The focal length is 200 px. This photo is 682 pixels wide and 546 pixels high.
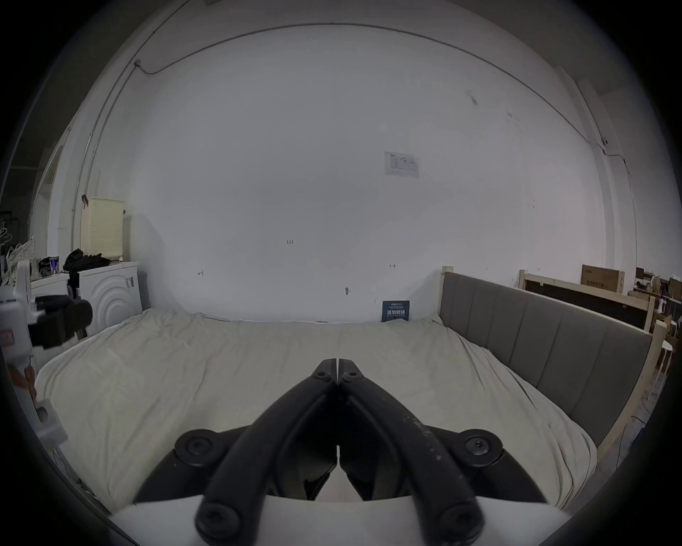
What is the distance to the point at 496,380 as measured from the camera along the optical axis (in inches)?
18.57

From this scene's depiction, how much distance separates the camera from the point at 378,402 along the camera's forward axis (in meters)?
0.066

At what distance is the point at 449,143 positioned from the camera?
3.616 feet

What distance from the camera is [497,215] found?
46.26 inches

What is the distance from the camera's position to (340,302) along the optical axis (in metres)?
1.205

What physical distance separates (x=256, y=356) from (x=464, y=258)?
133.8 centimetres

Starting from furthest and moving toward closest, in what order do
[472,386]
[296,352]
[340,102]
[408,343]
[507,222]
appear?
[507,222] > [340,102] > [408,343] > [296,352] > [472,386]

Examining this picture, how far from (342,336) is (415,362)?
1.263 ft

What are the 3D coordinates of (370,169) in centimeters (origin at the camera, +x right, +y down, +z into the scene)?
(17.9, -63.6, 111.8)

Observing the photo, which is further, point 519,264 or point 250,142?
point 519,264

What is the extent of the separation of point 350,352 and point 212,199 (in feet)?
4.073

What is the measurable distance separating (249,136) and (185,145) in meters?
0.575

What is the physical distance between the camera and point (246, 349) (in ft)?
2.480

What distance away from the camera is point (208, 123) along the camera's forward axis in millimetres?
1007

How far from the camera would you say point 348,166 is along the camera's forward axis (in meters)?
1.111

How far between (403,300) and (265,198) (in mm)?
1053

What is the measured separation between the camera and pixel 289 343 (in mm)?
858

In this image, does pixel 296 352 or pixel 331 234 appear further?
pixel 331 234

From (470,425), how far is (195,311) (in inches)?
62.81

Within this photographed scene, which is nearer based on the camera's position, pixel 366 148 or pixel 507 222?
pixel 366 148

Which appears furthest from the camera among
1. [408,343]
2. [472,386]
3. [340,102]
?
[340,102]

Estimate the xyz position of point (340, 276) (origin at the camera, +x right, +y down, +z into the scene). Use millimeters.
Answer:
(-2, 17, 1188)

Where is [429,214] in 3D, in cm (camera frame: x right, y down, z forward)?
(55.5, -37.0, 116.4)
